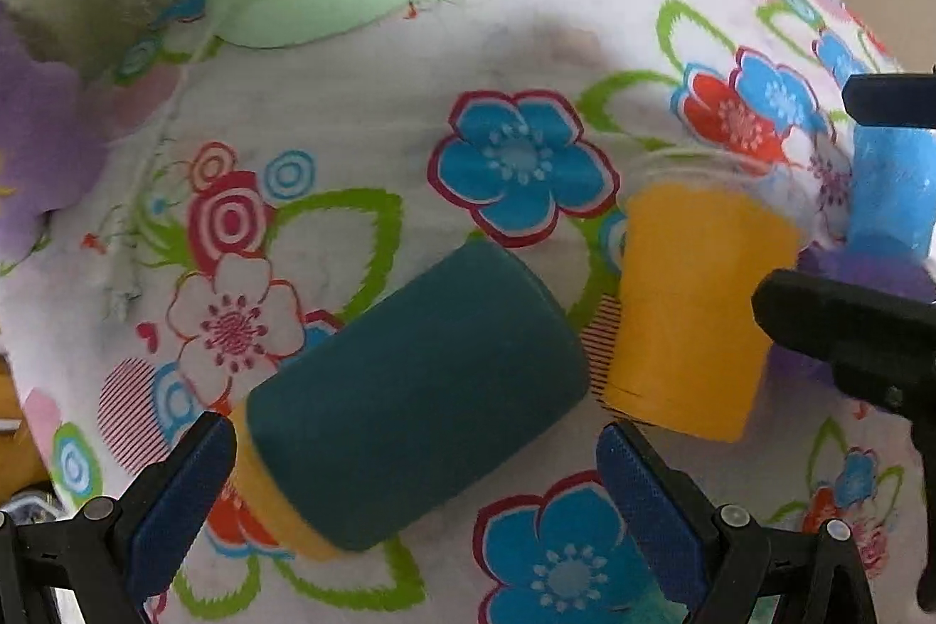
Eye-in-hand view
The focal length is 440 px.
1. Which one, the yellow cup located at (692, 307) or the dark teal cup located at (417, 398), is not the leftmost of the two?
The yellow cup.
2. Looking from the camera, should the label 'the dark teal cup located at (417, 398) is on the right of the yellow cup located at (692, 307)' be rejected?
Yes.
